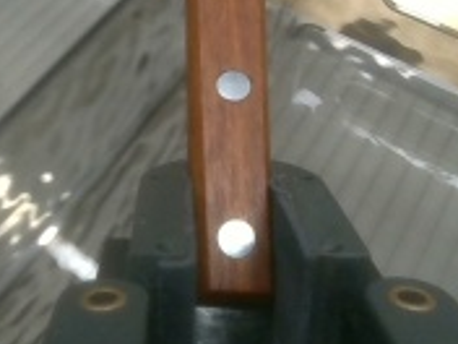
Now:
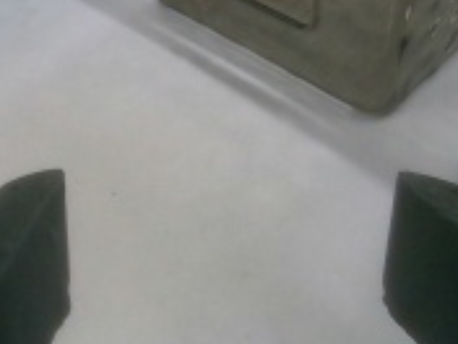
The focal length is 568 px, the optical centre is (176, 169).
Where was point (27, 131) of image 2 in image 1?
out of view
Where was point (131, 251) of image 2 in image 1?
out of view
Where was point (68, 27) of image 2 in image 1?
out of view
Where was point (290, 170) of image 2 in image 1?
out of view
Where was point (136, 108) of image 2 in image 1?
out of view
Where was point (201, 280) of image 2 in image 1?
out of view
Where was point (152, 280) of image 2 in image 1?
out of view
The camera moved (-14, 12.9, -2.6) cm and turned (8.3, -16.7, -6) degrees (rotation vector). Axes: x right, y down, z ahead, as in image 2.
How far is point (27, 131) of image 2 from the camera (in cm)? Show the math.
In image 1: out of view, so can't triangulate
Depth by eye ≈ 27.1 cm
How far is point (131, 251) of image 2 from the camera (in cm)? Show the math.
In image 1: out of view, so can't triangulate
Depth by eye ≈ 21.8 cm
